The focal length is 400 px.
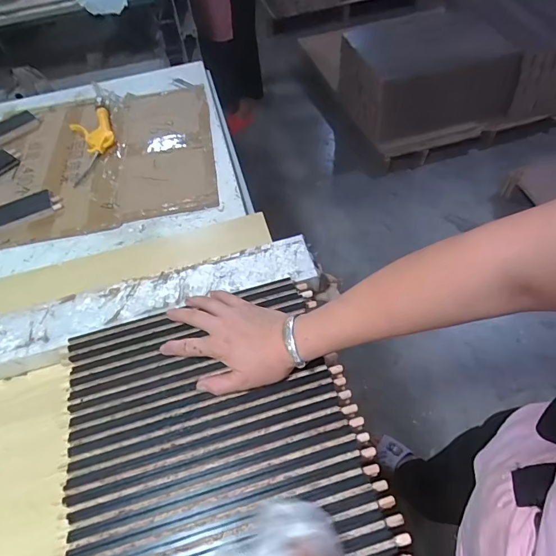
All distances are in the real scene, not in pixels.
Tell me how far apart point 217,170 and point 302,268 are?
314 millimetres

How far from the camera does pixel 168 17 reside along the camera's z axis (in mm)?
1449

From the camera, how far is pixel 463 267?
0.298 meters

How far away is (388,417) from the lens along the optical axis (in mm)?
1295

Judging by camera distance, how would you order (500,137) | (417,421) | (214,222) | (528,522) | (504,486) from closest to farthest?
(528,522)
(504,486)
(214,222)
(417,421)
(500,137)

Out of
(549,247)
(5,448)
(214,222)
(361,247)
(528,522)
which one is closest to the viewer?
(549,247)

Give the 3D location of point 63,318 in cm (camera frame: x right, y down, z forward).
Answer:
(-28.4, 5.4, 53.3)

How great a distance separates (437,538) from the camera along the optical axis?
39.40 inches

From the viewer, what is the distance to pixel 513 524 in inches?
12.84

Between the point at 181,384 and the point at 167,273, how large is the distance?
175 millimetres

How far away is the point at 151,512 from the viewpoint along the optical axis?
0.385 meters

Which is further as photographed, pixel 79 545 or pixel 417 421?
pixel 417 421

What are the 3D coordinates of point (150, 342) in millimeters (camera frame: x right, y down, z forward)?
(-153, 78, 483)

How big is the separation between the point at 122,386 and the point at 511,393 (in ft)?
4.215

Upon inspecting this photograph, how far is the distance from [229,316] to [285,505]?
0.642 ft

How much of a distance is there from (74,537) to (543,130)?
2.525 m

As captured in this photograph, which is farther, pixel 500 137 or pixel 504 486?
pixel 500 137

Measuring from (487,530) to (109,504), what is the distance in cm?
35.0

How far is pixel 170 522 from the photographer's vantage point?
37.7 centimetres

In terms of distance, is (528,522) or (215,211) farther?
(215,211)

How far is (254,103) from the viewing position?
2008 millimetres

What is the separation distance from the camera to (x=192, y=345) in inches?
17.42

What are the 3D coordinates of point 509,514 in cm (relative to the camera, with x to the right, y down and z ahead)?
(19.3, 19.7, 33.6)
